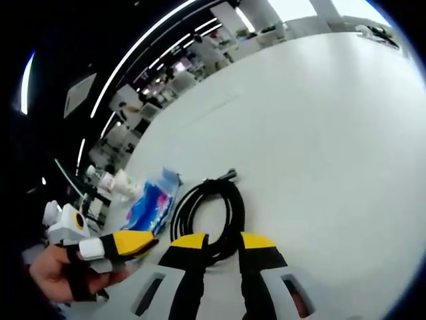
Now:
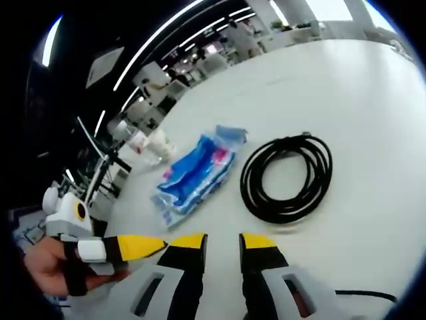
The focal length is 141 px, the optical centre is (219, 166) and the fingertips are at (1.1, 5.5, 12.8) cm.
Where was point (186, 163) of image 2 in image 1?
[140, 206]
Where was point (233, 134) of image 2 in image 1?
[171, 178]
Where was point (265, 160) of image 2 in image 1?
[193, 205]
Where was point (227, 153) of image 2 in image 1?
[167, 197]
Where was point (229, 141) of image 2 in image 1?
[168, 185]
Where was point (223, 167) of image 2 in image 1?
[164, 210]
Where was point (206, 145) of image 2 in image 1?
[150, 191]
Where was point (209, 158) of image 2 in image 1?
[155, 202]
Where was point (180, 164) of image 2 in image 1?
[136, 207]
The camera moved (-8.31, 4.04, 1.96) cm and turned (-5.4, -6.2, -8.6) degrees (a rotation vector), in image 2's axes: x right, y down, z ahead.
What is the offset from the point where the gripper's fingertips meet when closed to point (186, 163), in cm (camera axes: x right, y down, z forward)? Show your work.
Match in image 1: (140, 206)
Lens distortion: too large to triangulate
Estimated depth ≈ 25.6 cm
Right of the camera = (x - centre x) · depth / focal length = (186 - 219) · 25.6 / 141 = -6.0 cm
Down from the camera = (y - centre y) · depth / focal length = (163 - 166) · 25.6 / 141 = -0.5 cm
From the fingertips = (right, down, depth) - fingertips = (-6.0, -0.5, 25.6) - (1.1, 5.5, 12.8) = (-7.1, -6.0, 12.8) cm
Would the fingertips close on that exact spot? no
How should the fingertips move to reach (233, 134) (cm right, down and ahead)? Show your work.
Match in image 1: (171, 178)
Lens distortion: small
Without the rotation = (171, 178) rotated by (5.4, 6.2, 8.6) degrees = (187, 159)
Disparity in x = 187 - 233 = -46 px
Pixels from centre = 187 - 219 = -32 px
Depth = (focal length · move right - pixels from centre · move ahead) / disparity = (141 · (-8.31) - (-32) · 1.96) / (-46) = (-1171.71 - (-62.72)) / (-46) = -1108.99 / (-46) = 24.1 cm
Right of the camera ≈ 2.5 cm
Down from the camera ≈ -5.7 cm
From the fingertips = (right, down, depth) - fingertips = (2.5, -5.7, 24.1) - (1.1, 5.5, 12.8) = (1.4, -11.2, 11.3) cm
Would the fingertips close on that exact spot? no
